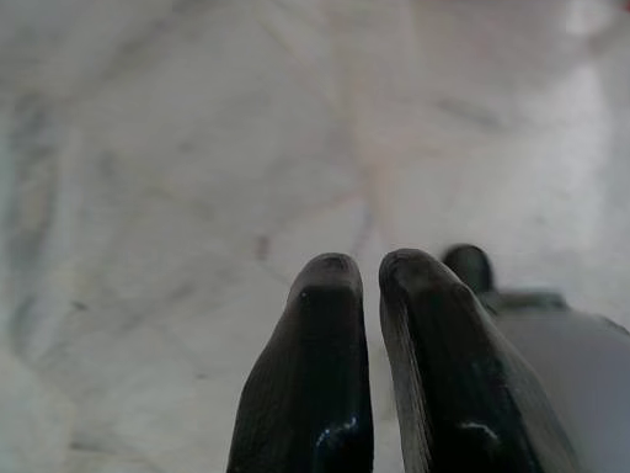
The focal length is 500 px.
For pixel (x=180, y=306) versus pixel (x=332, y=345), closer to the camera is pixel (x=332, y=345).
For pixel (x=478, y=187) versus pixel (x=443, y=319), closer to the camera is pixel (x=443, y=319).
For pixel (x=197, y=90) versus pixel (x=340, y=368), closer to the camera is pixel (x=340, y=368).
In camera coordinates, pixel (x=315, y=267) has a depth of 9 cm.
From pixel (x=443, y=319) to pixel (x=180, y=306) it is 67 cm.
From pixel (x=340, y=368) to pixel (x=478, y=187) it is 60 cm.
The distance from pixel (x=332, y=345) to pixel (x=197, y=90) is 77 cm.
